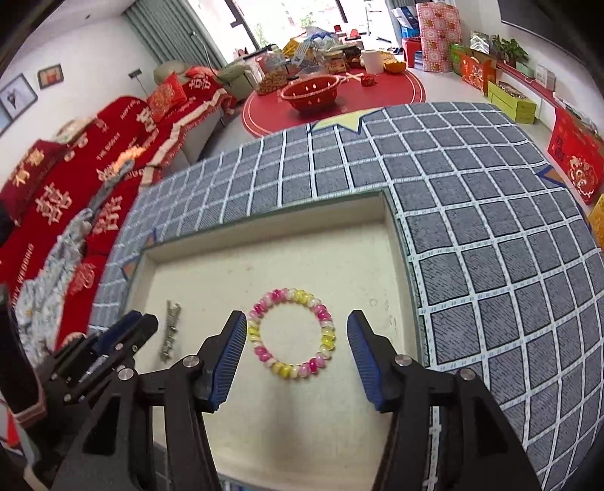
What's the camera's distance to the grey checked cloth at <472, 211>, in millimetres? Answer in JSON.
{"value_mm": 161}
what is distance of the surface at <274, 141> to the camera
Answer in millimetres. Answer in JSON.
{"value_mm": 326}
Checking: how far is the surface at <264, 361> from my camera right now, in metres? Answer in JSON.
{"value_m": 0.162}
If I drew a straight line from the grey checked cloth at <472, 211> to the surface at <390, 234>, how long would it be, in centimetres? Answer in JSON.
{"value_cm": 8.8}
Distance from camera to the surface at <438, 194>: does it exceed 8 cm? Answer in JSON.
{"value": true}
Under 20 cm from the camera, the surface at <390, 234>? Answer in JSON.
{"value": true}
